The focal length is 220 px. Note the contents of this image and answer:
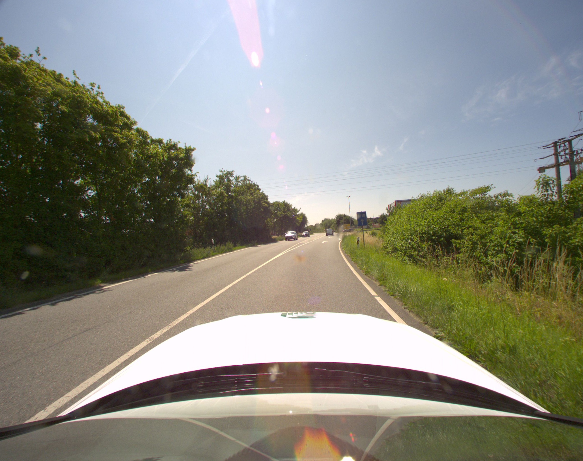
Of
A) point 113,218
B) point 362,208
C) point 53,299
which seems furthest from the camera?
point 362,208

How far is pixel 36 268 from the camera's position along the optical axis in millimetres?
6773

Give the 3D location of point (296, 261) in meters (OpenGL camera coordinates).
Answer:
(0.06, -1.53, -10.42)

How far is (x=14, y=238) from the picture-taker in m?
6.45

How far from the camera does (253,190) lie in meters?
28.8

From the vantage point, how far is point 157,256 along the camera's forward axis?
11462 millimetres

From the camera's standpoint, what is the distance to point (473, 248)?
254 inches

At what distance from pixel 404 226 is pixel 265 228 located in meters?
28.4

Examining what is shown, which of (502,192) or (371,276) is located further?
(502,192)

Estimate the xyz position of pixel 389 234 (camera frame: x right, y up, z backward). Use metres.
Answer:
(5.57, -0.31, -12.97)

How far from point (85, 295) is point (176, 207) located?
985cm

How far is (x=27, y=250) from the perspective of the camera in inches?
266

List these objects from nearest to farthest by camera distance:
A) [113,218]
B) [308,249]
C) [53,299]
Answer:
[53,299]
[113,218]
[308,249]

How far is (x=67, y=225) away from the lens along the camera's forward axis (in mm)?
7824

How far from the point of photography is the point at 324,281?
6.47m

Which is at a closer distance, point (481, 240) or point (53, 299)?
point (53, 299)

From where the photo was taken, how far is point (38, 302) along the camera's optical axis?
489 cm

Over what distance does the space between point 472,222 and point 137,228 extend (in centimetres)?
1400

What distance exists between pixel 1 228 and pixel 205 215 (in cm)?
1248

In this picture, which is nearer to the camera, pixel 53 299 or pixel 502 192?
pixel 53 299

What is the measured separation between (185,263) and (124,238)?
2.83 m

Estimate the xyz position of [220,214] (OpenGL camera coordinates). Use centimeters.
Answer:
(-741, 140, -2144)

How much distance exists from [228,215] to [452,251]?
22.8m
